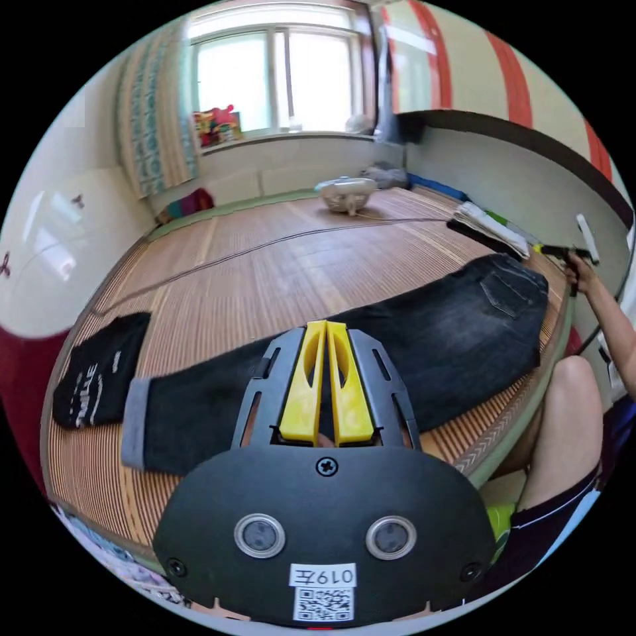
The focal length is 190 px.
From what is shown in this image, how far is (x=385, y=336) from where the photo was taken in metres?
0.415

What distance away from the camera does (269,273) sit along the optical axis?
63.0cm

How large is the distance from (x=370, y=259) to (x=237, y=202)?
185.9 cm

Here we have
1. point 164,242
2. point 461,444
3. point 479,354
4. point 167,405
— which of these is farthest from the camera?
point 164,242

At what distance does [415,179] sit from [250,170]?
80.50 inches

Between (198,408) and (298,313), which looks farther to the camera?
(298,313)

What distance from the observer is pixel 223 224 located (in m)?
1.193

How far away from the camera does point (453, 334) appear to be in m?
0.416

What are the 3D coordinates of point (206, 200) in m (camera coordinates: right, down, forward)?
(-1.287, -1.341, 1.578)

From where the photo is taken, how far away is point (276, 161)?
161.4 cm

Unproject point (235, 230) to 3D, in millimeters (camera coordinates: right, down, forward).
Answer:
(-553, -576, 1037)

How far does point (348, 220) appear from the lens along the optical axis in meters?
1.028

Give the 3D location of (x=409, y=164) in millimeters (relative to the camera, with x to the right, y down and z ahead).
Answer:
(1280, -2288, 1969)

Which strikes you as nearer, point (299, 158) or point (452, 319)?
point (452, 319)

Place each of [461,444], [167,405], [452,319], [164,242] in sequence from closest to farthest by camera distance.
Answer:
[461,444]
[167,405]
[452,319]
[164,242]

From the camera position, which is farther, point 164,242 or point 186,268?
point 164,242

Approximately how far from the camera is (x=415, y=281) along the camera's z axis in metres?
0.575

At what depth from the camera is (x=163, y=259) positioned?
0.886 metres

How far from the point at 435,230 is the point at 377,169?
163.3 cm

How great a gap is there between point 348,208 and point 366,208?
18.6 centimetres

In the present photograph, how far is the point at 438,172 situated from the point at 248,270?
104.56 inches

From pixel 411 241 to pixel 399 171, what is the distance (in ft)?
6.333

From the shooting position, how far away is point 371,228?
0.894 metres
